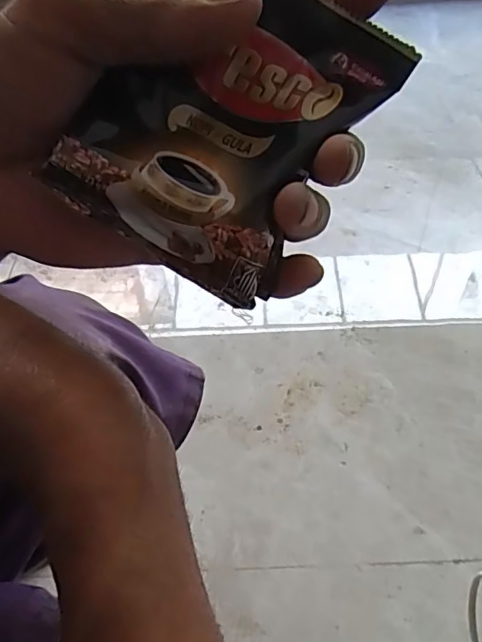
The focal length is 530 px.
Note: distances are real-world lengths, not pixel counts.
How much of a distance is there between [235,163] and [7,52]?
76 millimetres

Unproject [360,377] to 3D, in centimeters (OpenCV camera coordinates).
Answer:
(15.2, 7.2, 67.3)

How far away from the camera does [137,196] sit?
166 mm

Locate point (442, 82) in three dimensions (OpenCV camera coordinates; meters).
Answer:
(0.442, -0.524, 1.149)

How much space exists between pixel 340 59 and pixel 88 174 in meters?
0.087

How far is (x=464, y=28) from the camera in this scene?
131.9 centimetres

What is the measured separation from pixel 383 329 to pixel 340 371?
0.088 m

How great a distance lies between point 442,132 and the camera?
1027 millimetres

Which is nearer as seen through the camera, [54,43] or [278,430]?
[54,43]

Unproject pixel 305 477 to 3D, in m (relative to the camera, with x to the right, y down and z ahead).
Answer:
(0.072, 0.175, 0.593)

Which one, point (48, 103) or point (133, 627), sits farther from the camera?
point (48, 103)

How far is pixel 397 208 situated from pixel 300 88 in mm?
786

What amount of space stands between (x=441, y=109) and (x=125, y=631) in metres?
1.161

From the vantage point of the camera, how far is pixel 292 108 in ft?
0.531

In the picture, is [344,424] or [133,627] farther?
[344,424]

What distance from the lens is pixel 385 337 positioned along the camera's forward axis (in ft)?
2.330

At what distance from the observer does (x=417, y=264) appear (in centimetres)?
80.4

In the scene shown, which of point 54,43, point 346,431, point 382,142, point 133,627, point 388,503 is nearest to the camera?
point 133,627

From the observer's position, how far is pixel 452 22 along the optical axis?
1.344 metres

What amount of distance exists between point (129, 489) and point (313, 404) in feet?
1.722

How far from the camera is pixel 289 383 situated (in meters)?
0.674

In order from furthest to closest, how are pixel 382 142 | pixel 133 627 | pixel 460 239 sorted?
pixel 382 142, pixel 460 239, pixel 133 627

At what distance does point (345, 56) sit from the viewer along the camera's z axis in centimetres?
16.2
